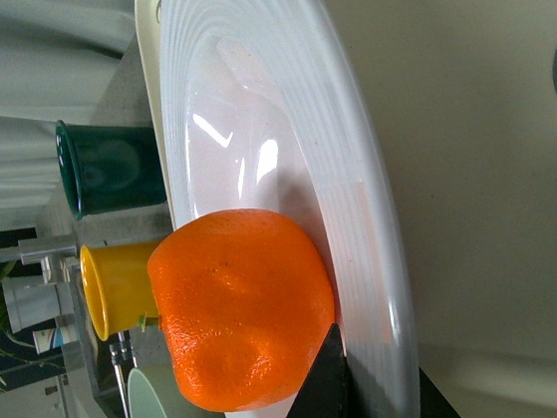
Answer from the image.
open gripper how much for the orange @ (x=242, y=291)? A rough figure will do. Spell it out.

five centimetres

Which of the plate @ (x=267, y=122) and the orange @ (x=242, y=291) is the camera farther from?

the plate

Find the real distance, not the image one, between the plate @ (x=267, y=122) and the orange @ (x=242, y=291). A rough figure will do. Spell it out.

seven centimetres

